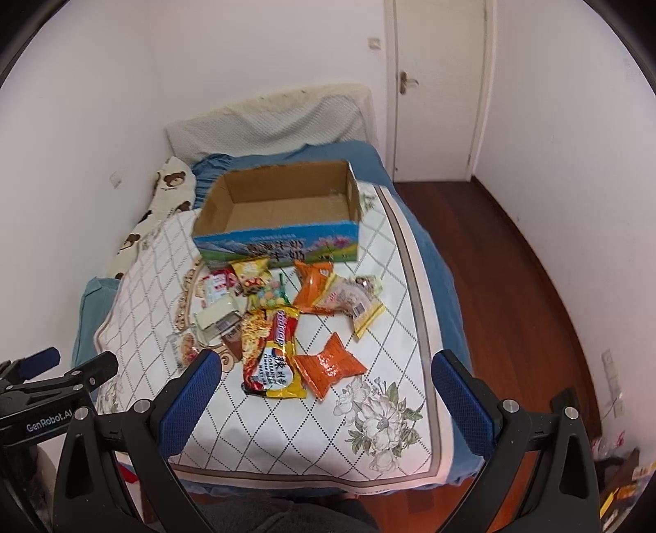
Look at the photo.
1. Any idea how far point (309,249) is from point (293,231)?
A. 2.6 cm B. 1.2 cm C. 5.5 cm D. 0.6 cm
C. 5.5 cm
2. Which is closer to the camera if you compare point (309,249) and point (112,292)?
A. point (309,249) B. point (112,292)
A. point (309,249)
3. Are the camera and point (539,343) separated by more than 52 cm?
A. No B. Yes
B. Yes
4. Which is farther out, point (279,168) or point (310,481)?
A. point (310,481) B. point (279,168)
B. point (279,168)
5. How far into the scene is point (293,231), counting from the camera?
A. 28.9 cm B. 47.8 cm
B. 47.8 cm
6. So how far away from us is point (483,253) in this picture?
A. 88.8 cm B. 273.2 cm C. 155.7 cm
C. 155.7 cm
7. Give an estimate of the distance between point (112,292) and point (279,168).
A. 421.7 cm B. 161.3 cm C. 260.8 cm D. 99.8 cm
D. 99.8 cm
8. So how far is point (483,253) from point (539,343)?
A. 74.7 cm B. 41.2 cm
A. 74.7 cm
